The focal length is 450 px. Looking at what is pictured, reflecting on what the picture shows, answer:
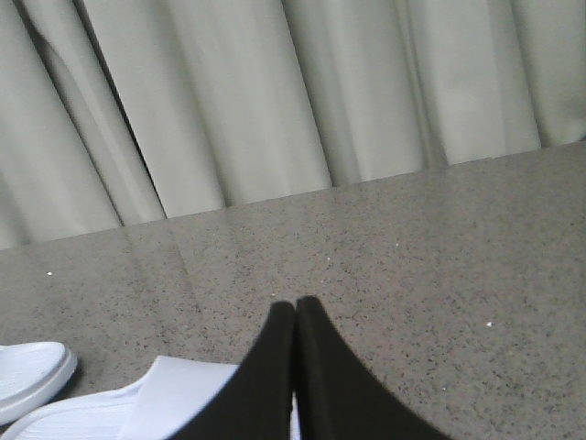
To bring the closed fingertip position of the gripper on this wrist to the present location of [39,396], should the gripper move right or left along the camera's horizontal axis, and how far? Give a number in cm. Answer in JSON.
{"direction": "left", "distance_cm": 20.3}

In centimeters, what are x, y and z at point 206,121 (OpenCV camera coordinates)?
(-13.4, -13.2, 66.9)

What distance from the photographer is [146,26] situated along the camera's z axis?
0.600 meters

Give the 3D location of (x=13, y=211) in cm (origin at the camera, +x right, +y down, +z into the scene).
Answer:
(-46.1, 0.1, 73.6)

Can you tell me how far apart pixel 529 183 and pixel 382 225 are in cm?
18.3

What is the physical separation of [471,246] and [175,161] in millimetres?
432

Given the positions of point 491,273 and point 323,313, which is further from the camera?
point 491,273

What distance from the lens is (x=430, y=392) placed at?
11.63 inches

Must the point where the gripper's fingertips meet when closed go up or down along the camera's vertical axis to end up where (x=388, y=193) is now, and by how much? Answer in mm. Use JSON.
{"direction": "up", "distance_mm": 54}

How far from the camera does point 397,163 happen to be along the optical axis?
0.658 meters

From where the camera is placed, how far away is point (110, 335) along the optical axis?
44.3 cm

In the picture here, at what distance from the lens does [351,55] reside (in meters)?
0.597

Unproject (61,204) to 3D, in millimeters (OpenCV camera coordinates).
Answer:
(-372, -9, 716)

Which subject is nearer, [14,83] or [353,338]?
[353,338]

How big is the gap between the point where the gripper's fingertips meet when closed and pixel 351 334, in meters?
0.260

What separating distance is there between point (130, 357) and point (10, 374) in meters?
0.098

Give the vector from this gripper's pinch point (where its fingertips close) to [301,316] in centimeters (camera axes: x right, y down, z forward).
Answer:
(0.1, -0.8, -1.6)

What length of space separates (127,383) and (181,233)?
29.1cm

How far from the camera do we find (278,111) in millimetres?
628

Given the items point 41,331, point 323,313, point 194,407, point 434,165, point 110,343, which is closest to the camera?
point 323,313

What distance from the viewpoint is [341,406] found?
0.069 meters

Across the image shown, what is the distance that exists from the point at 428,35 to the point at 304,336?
23.14 inches

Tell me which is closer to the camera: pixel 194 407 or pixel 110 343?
pixel 194 407

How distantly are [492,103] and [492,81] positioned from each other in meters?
0.029

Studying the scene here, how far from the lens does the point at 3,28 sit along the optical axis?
0.608 m

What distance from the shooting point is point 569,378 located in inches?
11.08

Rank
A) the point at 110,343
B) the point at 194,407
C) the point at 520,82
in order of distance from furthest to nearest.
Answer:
the point at 520,82 > the point at 110,343 > the point at 194,407
